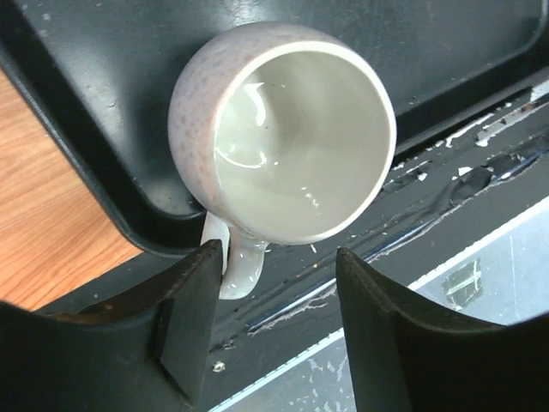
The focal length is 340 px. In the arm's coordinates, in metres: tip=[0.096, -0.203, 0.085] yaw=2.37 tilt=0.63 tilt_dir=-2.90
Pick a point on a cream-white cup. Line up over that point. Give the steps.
Cream-white cup: at (283, 126)
Spot straight below the gripper: (238, 198)
Gap right in the picture ≈ 0.025 m
Gap up in the picture ≈ 0.046 m
Picture right, in the arm's axes = (cos(yaw), sin(yaw)) = (cos(2.37), sin(2.37)) = (-0.717, 0.697)
Picture up, in the arm's axes = (-sin(yaw), cos(yaw)) = (-0.697, -0.717)
Move = gap right × picture right + gap up × picture up = 0.025 × (-0.717, 0.697) + 0.046 × (-0.697, -0.717) = (-0.050, -0.016) m
New position = tip + move = (0.096, -0.203) + (-0.050, -0.016) = (0.046, -0.219) m
Length of the move = √((-0.050)² + (-0.016)²) = 0.052 m
Already lined up (within 0.02 m)? 0.052 ≥ 0.02, so no
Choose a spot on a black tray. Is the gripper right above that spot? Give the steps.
Black tray: at (96, 64)
Spot straight below the gripper: (238, 198)
Gap right in the picture ≈ -0.071 m
Gap up in the picture ≈ 0.077 m
Picture right, in the arm's axes = (cos(yaw), sin(yaw)) = (cos(2.37), sin(2.37)) = (-0.717, 0.697)
Picture up, in the arm's axes = (-sin(yaw), cos(yaw)) = (-0.697, -0.717)
Move = gap right × picture right + gap up × picture up = -0.071 × (-0.717, 0.697) + 0.077 × (-0.697, -0.717) = (-0.003, -0.105) m
New position = tip + move = (0.096, -0.203) + (-0.003, -0.105) = (0.093, -0.308) m
Length of the move = √((-0.003)² + (-0.105)²) = 0.105 m
Lined up (within 0.02 m)? 0.105 ≥ 0.02, so no
